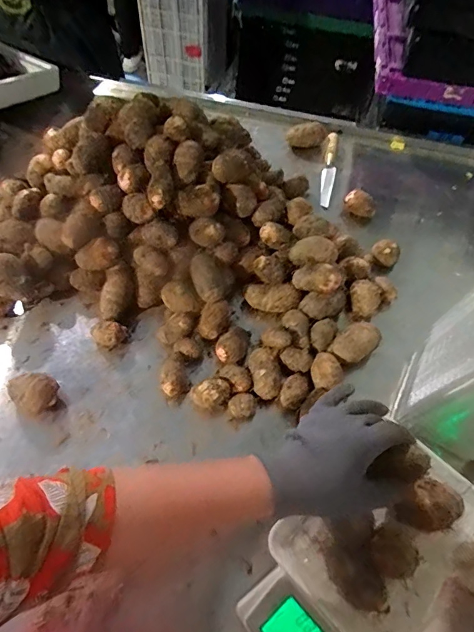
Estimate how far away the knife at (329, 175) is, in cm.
87.2
